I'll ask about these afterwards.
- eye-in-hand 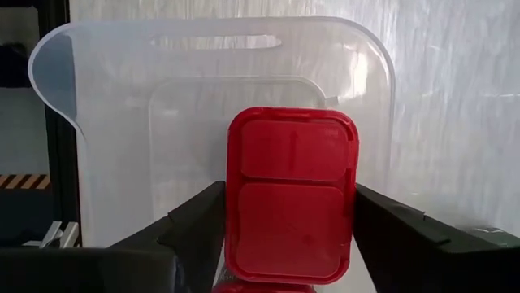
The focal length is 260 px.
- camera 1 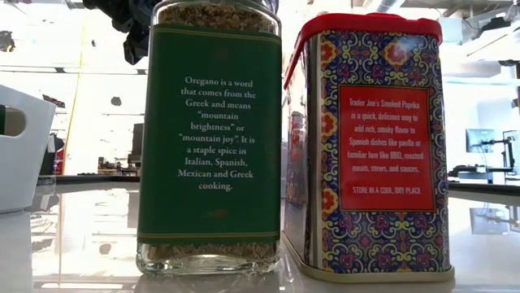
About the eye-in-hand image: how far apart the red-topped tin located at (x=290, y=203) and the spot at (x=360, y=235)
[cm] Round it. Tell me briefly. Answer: Close to 3 cm.
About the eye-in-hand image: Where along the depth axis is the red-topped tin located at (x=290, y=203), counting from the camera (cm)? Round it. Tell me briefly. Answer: The camera is 9 cm from the red-topped tin located at (x=290, y=203).
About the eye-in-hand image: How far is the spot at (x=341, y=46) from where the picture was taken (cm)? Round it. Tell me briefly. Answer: Depth: 17 cm.
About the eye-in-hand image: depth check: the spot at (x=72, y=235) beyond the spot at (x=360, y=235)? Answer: yes
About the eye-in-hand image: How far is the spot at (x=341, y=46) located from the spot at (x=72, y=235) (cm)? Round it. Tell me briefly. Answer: My estimate is 23 cm.
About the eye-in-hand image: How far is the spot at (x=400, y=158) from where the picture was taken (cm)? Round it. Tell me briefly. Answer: 18 cm, roughly.
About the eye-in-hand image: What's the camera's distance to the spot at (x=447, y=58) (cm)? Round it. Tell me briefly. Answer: Its depth is about 17 cm.
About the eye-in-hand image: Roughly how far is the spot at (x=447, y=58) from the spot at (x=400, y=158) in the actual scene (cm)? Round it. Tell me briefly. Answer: That's roughly 7 cm.
